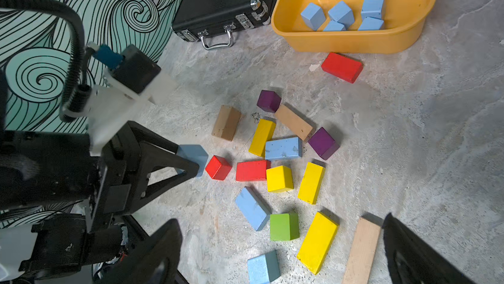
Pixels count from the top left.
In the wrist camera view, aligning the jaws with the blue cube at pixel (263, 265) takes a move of 19 millimeters left and 196 millimeters down.
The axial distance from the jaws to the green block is 121 millimeters.
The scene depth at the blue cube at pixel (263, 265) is 266 millimeters.
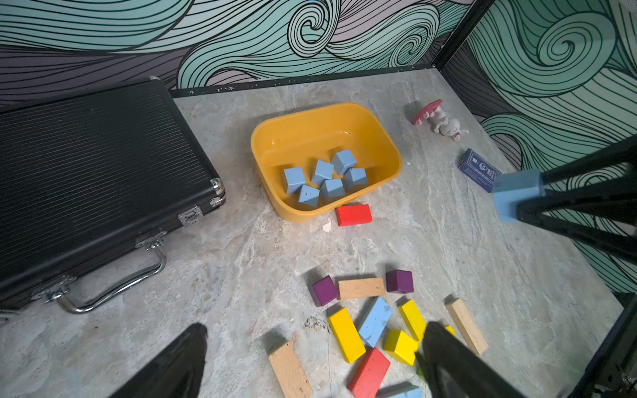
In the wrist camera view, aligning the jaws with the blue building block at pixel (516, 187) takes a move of 169 millimeters right and 15 millimeters up.
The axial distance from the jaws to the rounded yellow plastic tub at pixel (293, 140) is 363 millimeters.
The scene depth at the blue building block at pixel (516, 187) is 187 millimeters.
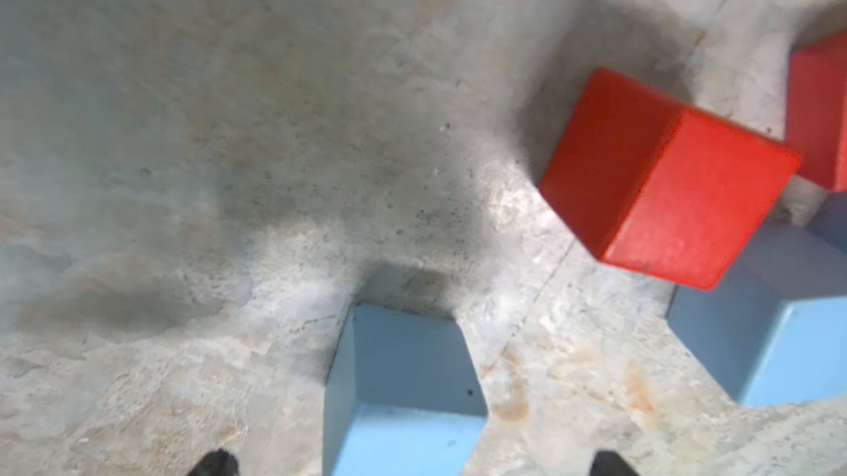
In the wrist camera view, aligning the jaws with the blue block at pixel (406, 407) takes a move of 1 millimeter left and 10 millimeters up.
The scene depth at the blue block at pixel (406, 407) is 95 millimeters.
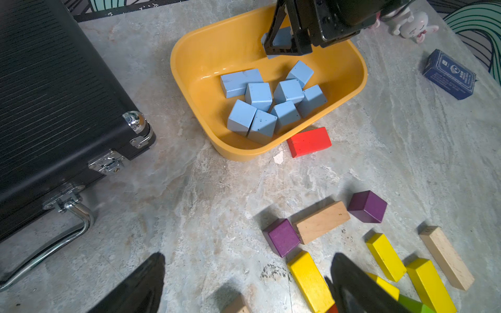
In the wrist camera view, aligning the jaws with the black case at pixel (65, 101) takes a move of 174 millimeters left and 59 millimeters up.
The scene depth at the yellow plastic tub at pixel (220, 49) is 255 millimeters.
